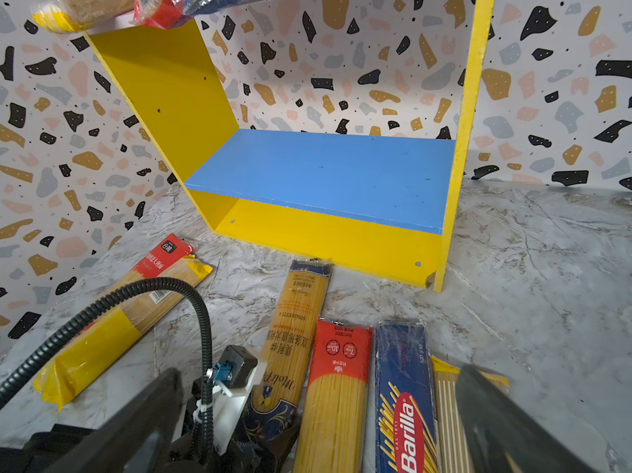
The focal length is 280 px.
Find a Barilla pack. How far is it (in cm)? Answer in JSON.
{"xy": [407, 451], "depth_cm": 29.9}
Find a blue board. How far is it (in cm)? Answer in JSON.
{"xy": [360, 177], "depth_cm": 46.5}
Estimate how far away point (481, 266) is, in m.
0.473
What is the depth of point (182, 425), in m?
0.326
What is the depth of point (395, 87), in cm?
57.5
